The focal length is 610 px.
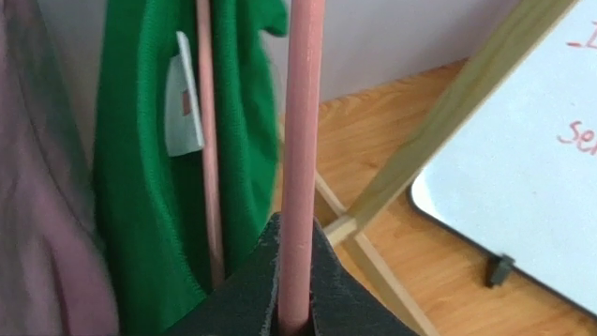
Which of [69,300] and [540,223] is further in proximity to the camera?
[540,223]

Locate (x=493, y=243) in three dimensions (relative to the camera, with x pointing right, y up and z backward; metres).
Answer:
(0.198, -0.077, -0.621)

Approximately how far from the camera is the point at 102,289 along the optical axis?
33.4 cm

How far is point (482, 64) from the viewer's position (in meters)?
0.379

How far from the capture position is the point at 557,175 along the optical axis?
0.616m

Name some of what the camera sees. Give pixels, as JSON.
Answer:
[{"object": "hanger", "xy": [305, 91]}, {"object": "white label", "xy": [183, 97]}]

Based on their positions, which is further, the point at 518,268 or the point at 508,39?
the point at 518,268

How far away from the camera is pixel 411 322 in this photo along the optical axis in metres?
0.579

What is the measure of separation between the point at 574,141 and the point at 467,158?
11.0cm

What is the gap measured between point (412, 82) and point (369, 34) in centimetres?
16.0

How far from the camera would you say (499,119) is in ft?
2.008

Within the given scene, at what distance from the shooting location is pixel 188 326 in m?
0.082

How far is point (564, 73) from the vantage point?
0.608 metres

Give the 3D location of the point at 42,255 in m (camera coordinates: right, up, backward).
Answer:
(-0.123, -0.042, -0.293)

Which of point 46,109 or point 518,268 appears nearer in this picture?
point 46,109

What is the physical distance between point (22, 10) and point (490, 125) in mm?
485

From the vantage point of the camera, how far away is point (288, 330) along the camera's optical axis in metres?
0.084

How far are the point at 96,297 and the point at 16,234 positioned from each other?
77 millimetres
